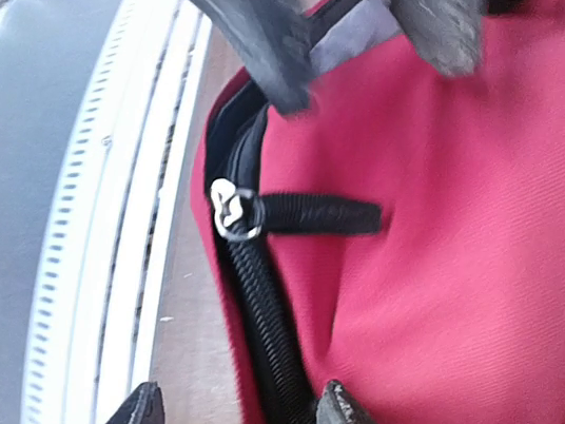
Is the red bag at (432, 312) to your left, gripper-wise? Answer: no
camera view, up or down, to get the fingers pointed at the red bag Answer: Shift up, then it points at the red bag.
